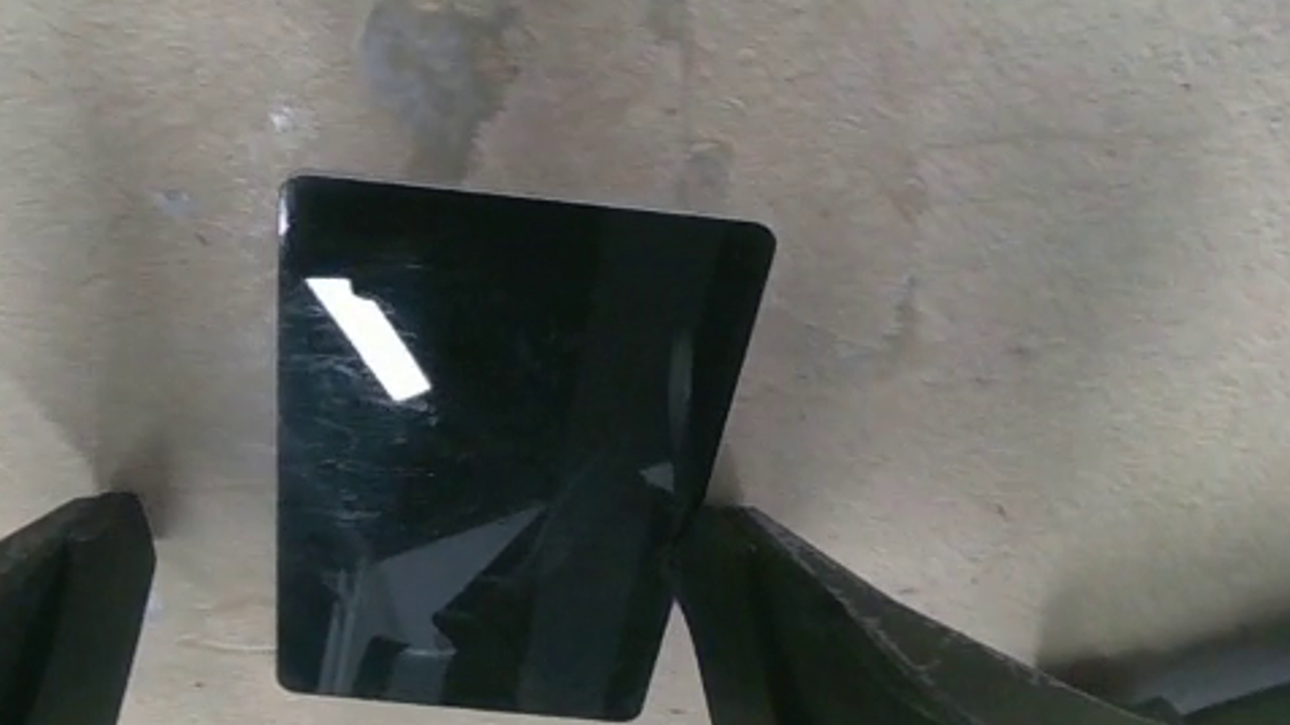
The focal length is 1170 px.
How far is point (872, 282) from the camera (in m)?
0.128
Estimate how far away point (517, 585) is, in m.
0.156
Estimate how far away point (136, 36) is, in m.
0.115
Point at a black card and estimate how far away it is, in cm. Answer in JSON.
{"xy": [512, 331], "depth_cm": 13.3}
